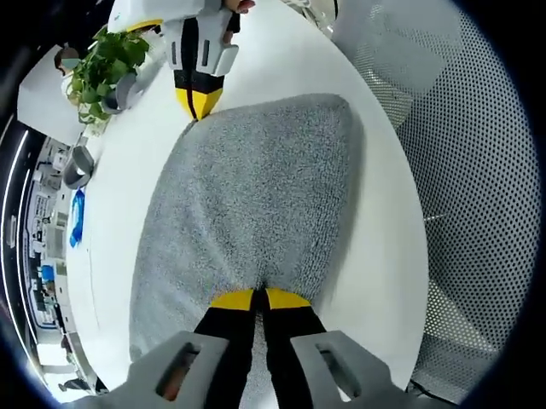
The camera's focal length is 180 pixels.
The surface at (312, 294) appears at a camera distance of 10.4 cm.
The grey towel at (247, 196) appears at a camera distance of 13.1 cm.
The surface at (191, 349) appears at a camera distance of 4.8 cm.
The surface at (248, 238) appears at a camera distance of 12.4 cm.
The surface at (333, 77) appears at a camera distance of 14.7 cm.
